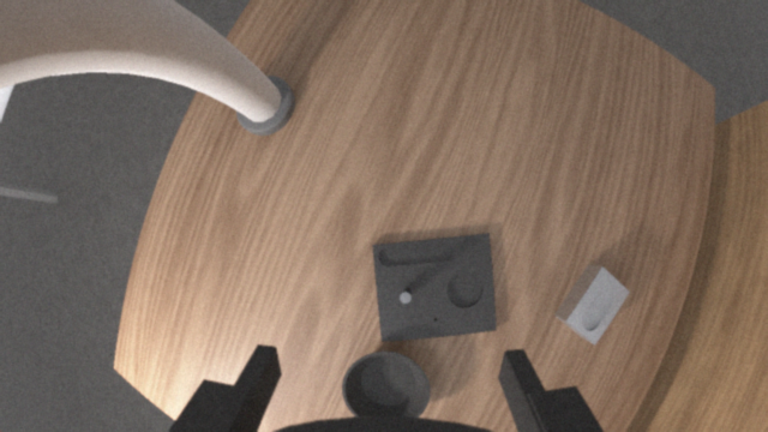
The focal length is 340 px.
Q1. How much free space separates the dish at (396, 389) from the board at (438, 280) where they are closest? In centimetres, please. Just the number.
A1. 1.4

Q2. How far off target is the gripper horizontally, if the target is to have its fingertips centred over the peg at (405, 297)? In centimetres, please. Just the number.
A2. 1.1

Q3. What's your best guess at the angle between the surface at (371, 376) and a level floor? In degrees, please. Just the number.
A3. 0

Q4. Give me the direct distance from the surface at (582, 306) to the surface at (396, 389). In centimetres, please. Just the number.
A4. 26.2

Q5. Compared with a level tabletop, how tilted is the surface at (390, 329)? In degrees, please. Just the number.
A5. 0

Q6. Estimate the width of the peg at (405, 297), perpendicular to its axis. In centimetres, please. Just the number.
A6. 1.2

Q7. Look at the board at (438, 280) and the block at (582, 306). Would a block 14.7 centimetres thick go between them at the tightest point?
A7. no

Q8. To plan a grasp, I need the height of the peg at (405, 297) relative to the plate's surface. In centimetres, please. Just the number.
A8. 4.4

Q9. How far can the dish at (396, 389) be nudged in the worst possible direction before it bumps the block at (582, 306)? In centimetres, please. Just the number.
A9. 18.3

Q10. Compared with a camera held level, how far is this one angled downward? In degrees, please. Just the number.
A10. 82

